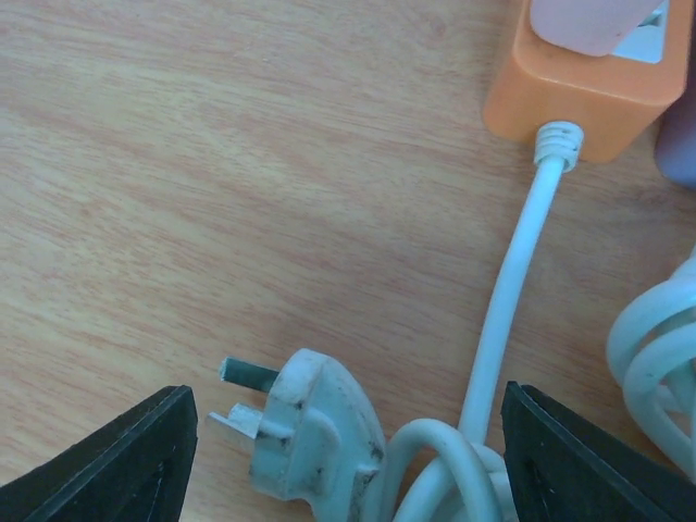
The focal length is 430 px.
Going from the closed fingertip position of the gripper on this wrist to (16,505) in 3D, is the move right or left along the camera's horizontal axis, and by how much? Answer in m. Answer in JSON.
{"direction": "left", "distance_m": 0.040}

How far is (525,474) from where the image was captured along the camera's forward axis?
0.083 m

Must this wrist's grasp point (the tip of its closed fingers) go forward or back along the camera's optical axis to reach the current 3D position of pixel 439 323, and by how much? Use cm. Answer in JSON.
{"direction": "forward", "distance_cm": 3.4}

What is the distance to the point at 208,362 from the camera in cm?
12.6

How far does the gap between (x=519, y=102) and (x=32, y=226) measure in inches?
6.35

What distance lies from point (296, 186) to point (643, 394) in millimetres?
114

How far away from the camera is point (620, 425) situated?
120 mm

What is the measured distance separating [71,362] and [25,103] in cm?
9.7

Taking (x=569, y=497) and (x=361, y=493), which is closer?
(x=569, y=497)

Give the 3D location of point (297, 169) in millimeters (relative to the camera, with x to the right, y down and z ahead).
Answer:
(-16, -30, 144)

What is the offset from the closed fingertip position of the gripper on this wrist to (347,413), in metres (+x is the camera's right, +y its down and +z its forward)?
(0.000, 0.001, 0.000)

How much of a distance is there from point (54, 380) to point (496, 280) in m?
0.136

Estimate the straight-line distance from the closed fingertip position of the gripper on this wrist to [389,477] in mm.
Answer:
27

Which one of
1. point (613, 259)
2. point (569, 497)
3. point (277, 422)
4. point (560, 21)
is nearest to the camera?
point (569, 497)

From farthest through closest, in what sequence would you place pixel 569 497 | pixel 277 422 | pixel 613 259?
pixel 613 259 > pixel 277 422 > pixel 569 497

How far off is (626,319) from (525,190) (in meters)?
0.053

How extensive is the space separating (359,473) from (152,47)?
16.1cm

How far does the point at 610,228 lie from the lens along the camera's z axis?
13.8 cm

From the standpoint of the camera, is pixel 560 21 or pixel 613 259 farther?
pixel 613 259

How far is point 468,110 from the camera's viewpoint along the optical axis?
151 millimetres

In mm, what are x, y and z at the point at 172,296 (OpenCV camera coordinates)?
(-53, 12, 132)

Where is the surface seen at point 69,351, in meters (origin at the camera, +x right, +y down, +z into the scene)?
(-0.083, 0.028, 0.127)

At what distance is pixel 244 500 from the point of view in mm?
115

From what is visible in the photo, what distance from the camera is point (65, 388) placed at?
12.4cm

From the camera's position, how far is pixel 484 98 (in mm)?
153

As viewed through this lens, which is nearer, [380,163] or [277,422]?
[277,422]

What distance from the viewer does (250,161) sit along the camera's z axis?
5.72 inches
